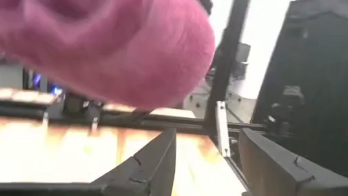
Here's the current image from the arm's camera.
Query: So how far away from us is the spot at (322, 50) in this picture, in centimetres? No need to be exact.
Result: The camera is 208 cm from the spot at (322, 50).
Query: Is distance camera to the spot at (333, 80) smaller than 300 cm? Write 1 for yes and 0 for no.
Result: 1
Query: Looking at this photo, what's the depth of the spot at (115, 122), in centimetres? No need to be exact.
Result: Somewhere near 58 cm.
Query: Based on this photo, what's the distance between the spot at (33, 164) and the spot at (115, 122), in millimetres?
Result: The distance is about 215 mm.
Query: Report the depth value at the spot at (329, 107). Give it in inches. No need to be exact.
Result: About 76 in from the camera.
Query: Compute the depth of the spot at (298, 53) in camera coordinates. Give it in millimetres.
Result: 2398 mm or so.
